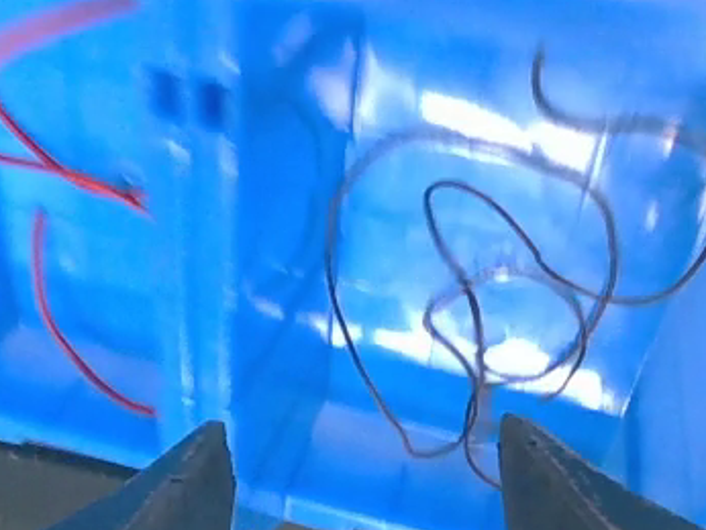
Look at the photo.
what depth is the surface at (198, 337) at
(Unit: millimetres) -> I'd say 211 millimetres.
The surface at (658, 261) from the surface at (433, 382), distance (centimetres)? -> About 10.3 centimetres apart.
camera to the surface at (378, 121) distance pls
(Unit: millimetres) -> About 277 millimetres.
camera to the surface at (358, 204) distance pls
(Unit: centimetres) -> It's roughly 29.6 centimetres from the lens.
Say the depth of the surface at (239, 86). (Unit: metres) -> It's 0.171 metres away.
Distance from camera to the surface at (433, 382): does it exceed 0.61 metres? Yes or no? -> No
